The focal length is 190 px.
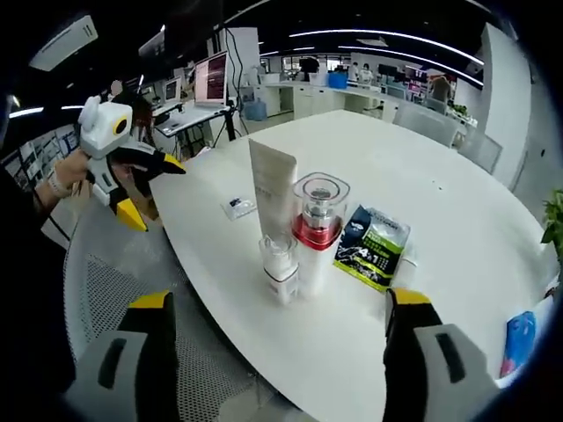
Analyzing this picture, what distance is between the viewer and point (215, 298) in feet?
0.76

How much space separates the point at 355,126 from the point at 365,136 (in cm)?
14.2

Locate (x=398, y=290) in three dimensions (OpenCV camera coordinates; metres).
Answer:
(0.068, 0.046, 0.083)

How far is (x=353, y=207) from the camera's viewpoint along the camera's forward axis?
0.36 m

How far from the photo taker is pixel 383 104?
175.5 cm

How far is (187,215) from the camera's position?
1.214ft

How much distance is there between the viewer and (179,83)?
3.523ft

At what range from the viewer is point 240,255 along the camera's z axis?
0.949ft

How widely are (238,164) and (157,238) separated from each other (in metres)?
0.31

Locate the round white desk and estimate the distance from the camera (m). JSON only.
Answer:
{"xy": [421, 202], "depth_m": 0.349}

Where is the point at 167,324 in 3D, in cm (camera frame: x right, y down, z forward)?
(-5.3, 5.4, 6.3)

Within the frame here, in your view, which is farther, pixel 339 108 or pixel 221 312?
pixel 339 108

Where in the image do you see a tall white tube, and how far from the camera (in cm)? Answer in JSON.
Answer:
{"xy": [274, 192], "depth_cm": 15.9}

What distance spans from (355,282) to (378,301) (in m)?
0.05

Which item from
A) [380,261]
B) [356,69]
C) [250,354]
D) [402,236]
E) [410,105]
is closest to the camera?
[250,354]

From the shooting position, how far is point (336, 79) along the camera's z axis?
2.23m

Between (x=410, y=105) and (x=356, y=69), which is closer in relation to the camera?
(x=410, y=105)

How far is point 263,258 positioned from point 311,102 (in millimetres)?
3002

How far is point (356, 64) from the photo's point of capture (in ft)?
12.43

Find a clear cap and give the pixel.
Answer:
(281, 268)
